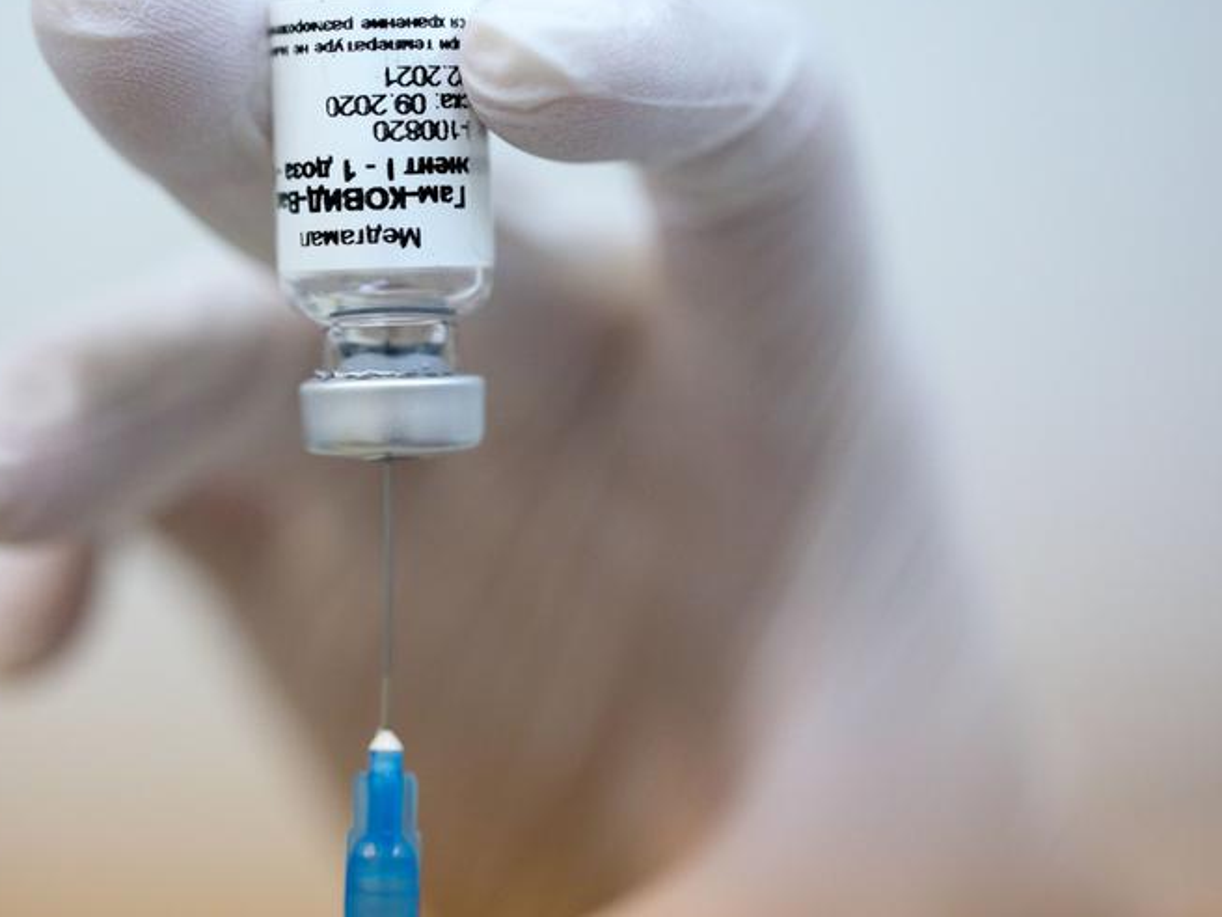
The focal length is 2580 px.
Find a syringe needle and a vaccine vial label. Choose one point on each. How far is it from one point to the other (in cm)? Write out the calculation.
Syringe needle: at (388, 593), depth ~ 19.2 cm
Vaccine vial label: at (377, 136), depth ~ 17.8 cm
Offset across the image ~ 3.3 cm
Depth offset = 19.2 - 17.8 = 1.4 cm
Distance = sqrt(offset across the image**2 + depth offset**2) = sqrt(3.3**2 + 1.4**2) = 3.6 cm
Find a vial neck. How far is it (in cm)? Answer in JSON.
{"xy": [390, 345], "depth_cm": 18.6}
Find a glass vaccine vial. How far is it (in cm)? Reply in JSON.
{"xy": [380, 200], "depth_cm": 17.8}
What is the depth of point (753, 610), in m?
0.240
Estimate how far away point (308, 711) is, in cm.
26.8
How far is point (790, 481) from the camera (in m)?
0.236
